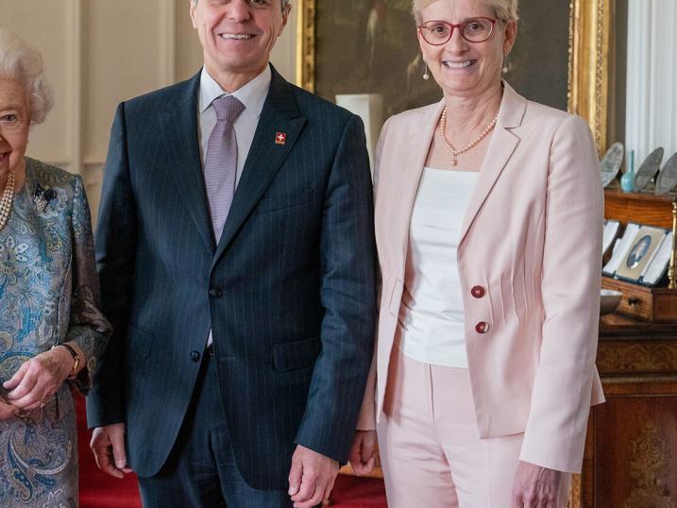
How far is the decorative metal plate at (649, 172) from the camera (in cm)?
395.1
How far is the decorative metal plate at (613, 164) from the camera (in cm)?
421.9
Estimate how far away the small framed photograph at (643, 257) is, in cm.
371.5
